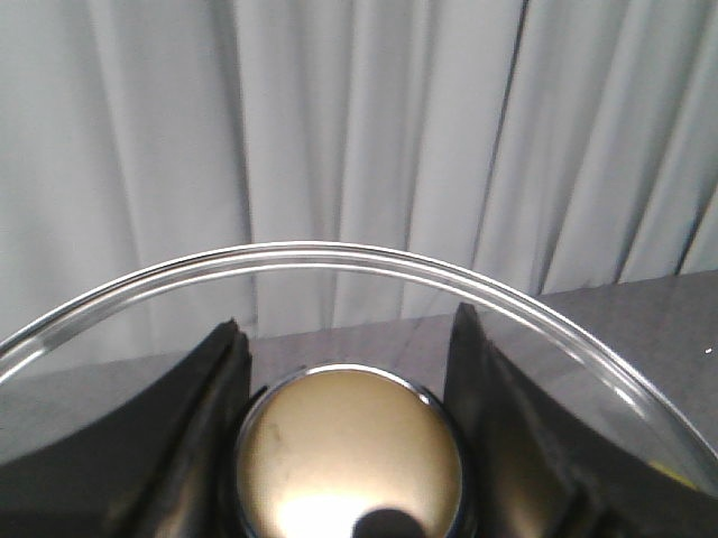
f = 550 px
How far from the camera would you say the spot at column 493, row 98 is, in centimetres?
60.7 centimetres

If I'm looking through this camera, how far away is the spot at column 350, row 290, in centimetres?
69.7 centimetres

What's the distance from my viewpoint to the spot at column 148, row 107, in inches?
19.3 inches

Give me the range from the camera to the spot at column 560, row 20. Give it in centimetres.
59.2 centimetres

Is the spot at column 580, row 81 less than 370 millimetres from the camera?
No

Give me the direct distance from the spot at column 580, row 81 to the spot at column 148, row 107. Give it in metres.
0.475 metres

